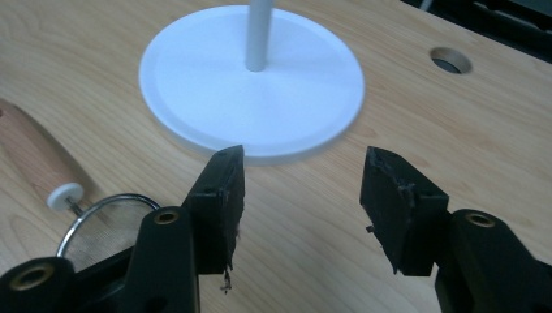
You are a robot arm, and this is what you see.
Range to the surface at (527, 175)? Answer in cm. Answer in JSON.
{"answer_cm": 24.4}
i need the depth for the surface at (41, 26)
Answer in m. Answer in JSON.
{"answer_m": 0.286}
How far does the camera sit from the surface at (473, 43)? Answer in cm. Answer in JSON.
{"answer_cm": 35.1}
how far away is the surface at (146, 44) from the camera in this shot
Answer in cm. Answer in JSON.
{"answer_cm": 28.7}
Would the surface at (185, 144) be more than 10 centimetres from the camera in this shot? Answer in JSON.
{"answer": true}
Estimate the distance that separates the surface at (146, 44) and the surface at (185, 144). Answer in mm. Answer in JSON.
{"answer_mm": 139}
